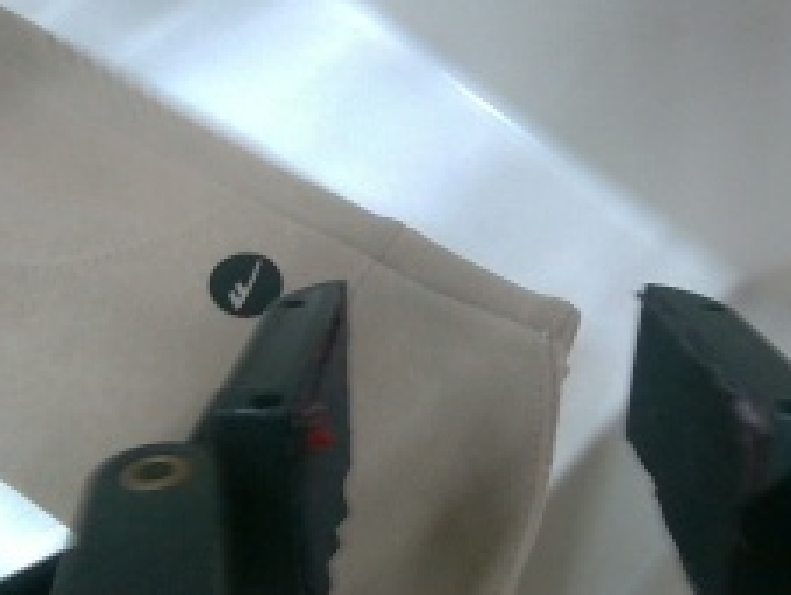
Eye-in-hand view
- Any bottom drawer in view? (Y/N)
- N
